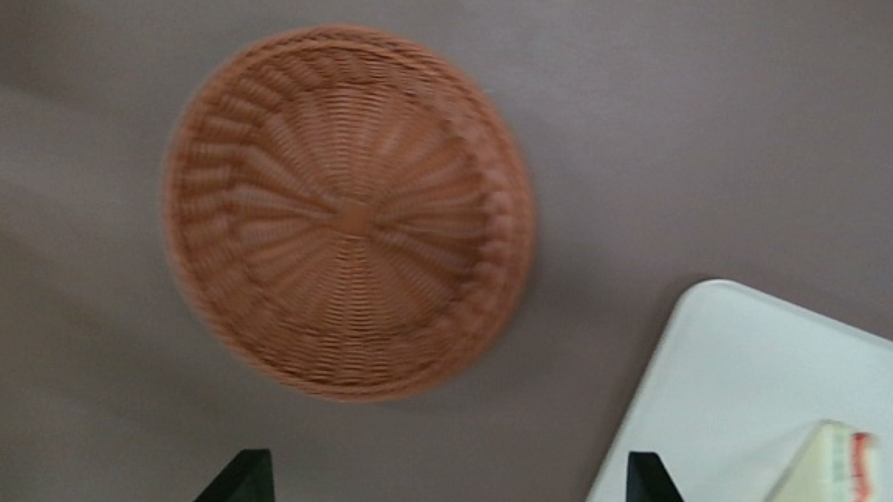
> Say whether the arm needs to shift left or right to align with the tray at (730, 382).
right
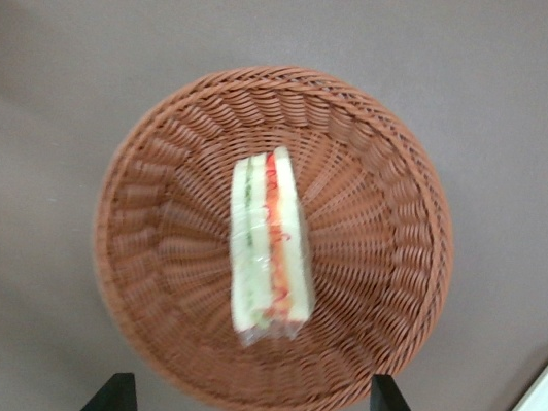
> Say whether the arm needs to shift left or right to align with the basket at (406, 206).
right
